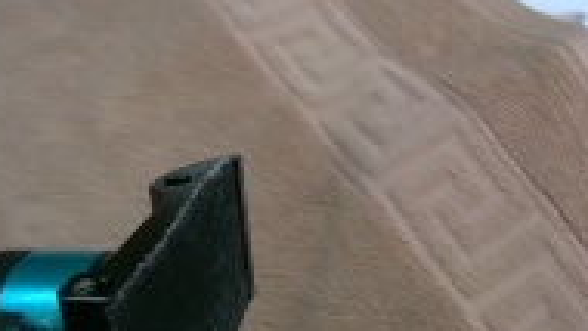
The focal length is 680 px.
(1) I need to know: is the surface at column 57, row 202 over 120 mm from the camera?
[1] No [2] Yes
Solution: 2
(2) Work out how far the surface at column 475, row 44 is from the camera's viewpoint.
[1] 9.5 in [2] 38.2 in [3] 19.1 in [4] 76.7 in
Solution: 1
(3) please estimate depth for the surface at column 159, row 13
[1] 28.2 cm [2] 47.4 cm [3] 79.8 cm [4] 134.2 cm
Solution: 1
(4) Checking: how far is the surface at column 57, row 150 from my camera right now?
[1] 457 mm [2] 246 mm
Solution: 2
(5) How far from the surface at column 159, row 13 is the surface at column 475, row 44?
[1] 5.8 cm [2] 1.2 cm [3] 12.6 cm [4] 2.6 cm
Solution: 3
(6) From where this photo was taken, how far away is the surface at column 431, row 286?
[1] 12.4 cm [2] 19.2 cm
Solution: 2
